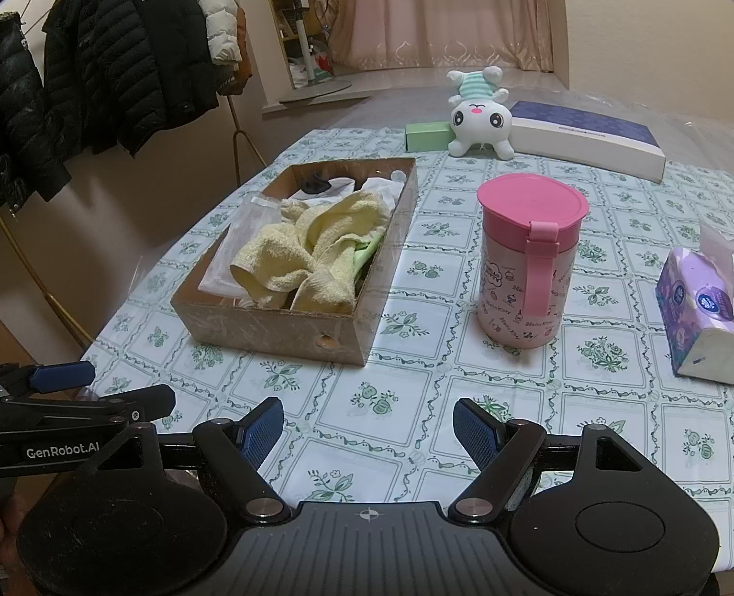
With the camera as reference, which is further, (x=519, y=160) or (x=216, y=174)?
(x=216, y=174)

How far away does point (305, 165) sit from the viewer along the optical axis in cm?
56.7

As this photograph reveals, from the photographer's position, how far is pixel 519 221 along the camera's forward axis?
0.232 meters

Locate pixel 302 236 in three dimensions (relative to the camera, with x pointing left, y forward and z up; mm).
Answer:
(70, 378, 67)

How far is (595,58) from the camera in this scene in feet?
3.137

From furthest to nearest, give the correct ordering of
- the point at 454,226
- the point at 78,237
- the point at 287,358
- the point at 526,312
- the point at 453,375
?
1. the point at 78,237
2. the point at 454,226
3. the point at 287,358
4. the point at 453,375
5. the point at 526,312

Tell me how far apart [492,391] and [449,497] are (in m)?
0.098

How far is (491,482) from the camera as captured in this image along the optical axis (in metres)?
0.066

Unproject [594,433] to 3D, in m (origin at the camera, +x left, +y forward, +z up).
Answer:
(-0.063, 0.079, -0.037)

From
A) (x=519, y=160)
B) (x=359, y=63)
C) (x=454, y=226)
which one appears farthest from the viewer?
(x=359, y=63)

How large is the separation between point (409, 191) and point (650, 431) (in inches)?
15.94

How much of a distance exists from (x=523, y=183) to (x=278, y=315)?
0.789 feet

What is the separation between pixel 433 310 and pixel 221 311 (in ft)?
0.702

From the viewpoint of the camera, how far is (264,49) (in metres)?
1.516

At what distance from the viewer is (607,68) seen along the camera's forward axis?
95.6 centimetres

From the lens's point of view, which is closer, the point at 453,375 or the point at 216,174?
the point at 453,375

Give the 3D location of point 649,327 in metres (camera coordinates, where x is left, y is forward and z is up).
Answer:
(-0.294, 0.286, -0.027)

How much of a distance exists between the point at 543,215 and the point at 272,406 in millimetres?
221

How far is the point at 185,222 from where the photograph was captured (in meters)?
1.554

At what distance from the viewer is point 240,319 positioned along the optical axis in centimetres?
32.5

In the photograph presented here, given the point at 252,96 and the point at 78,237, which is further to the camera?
the point at 252,96

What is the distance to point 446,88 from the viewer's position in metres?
1.201

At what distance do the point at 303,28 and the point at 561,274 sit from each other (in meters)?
1.863
